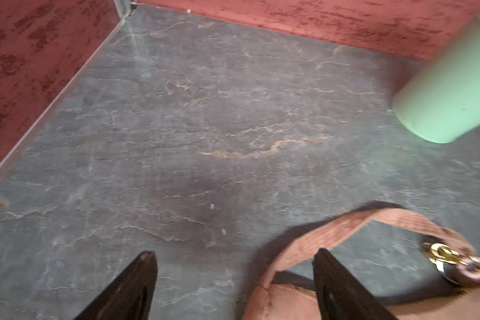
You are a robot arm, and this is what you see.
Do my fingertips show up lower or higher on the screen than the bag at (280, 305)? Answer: Higher.
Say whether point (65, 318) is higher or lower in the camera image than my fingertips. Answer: Lower.
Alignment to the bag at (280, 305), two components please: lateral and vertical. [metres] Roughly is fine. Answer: 0.04 m to the right, then 0.11 m down.
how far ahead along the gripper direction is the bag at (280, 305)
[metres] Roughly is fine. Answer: 0.04 m.
